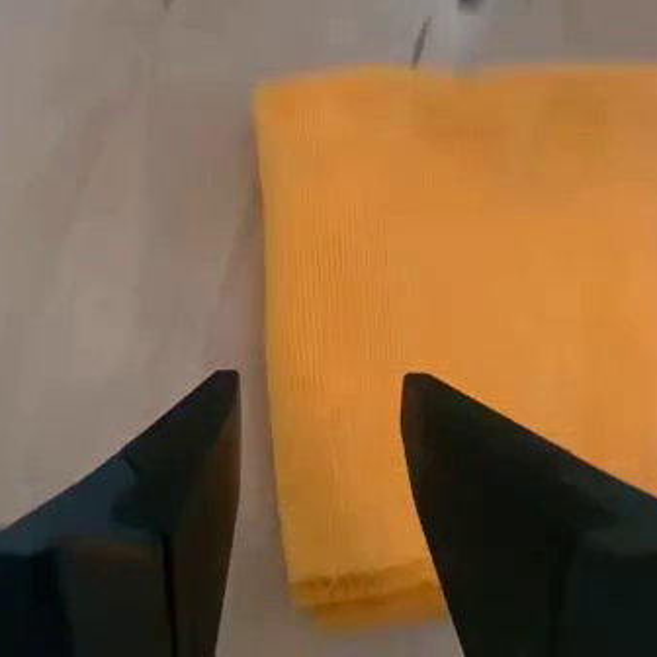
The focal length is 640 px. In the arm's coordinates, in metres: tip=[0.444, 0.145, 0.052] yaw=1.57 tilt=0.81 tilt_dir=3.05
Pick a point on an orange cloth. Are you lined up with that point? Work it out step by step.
Orange cloth: pixel (579, 237)
Where the gripper would land if it went straight down: (294, 468)
Offset right in the image ≈ 0.086 m
Offset up in the image ≈ 0.070 m
Image right, in the arm's axes = (cos(yaw), sin(yaw)) = (cos(1.57), sin(1.57)) = (0.001, 1.000)
Image up, in the arm's axes = (-sin(yaw), cos(yaw)) = (-1.000, 0.001)
Move = offset right · image right + offset up · image up = 0.086 · (0.001, 1.000) + 0.070 · (-1.000, 0.001) = (-0.070, 0.086) m
New position = tip + move = (0.444, 0.145) + (-0.070, 0.086) = (0.374, 0.231) m
Distance to move = √((-0.070)² + 0.086²) = 0.111 m
Lined up (within 0.02 m)? 0.111 ≥ 0.02, so no
